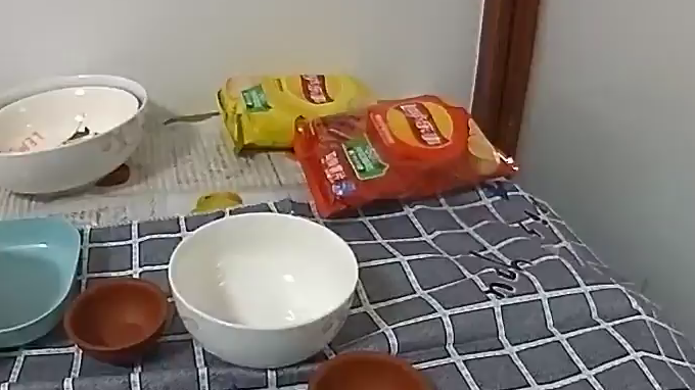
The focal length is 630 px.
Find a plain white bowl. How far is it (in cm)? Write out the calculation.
Position in the image: (261, 285)
Edges: (172, 290), (355, 290)
Size in pixels = 355 - 172 = 183 px
Actual size: about 11.8 cm
Distance = focal length * actual size / size in pixels = 630 * 11.8 / 183 = 40.6 cm
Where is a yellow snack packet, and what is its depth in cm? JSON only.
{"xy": [261, 109], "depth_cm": 62.1}
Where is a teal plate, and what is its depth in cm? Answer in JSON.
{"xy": [28, 257], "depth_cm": 49.7}
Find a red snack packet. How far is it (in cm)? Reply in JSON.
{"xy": [419, 146], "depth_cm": 55.4}
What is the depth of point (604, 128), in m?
0.614
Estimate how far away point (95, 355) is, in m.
0.398
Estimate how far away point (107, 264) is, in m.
0.494
